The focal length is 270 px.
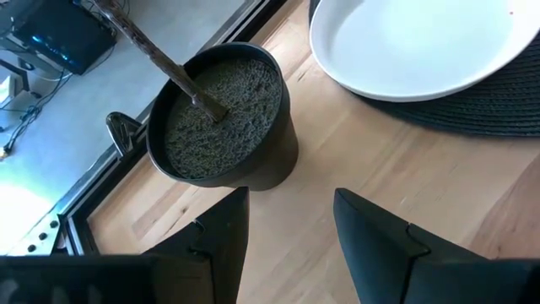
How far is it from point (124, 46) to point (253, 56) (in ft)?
7.930

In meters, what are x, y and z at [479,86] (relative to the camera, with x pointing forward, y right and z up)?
(0.227, 0.174, 0.057)

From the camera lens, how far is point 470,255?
60 millimetres

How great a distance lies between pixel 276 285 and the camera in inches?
9.09

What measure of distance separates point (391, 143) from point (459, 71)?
0.085 m

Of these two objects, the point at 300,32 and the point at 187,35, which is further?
the point at 187,35

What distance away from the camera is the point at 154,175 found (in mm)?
336

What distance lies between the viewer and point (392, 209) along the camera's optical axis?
0.219 meters

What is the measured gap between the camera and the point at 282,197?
260 millimetres

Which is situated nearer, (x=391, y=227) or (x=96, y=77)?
(x=391, y=227)

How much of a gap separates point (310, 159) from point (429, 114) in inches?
4.34

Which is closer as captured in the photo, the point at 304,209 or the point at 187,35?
the point at 304,209

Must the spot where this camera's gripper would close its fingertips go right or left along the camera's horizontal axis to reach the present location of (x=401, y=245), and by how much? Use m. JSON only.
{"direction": "right", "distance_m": 0.020}

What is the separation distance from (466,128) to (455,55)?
0.073m

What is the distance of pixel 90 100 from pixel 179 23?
896mm

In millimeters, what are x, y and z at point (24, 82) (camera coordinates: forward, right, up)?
(2368, -2170, 636)

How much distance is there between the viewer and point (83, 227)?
33.6cm

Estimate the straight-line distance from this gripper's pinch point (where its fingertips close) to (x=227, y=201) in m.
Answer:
0.032

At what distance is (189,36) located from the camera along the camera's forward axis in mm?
1931

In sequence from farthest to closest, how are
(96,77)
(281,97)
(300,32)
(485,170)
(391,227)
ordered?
(96,77) > (300,32) > (485,170) > (281,97) > (391,227)

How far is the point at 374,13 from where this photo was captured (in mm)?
296

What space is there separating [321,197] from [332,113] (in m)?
0.086

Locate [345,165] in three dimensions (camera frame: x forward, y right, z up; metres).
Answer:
(0.248, 0.067, -0.009)

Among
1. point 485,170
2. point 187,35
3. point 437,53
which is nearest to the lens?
point 485,170

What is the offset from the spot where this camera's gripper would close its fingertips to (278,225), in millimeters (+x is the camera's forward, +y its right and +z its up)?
(141, -4, -45)

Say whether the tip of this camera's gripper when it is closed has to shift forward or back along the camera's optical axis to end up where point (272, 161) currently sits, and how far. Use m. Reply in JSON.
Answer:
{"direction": "forward", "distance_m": 0.104}

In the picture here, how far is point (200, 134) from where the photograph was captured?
0.718 ft
